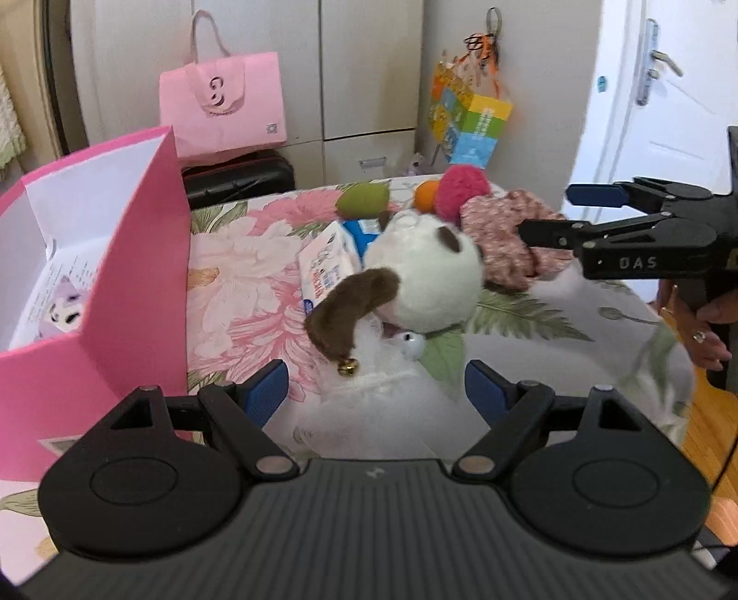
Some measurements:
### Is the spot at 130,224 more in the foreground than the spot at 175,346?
Yes.

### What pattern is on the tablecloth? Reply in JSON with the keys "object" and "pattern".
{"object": "tablecloth", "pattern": "flowers and leaves"}

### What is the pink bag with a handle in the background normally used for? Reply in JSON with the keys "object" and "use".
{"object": "pink bag", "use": "carrying things"}

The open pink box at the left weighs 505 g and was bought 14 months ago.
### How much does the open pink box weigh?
The open pink box weighs 505 g.

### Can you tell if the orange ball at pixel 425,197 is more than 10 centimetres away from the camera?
Yes.

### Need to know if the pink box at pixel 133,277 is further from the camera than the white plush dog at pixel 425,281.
No.

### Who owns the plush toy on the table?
I can't tell from the photo who owns the plush toy.

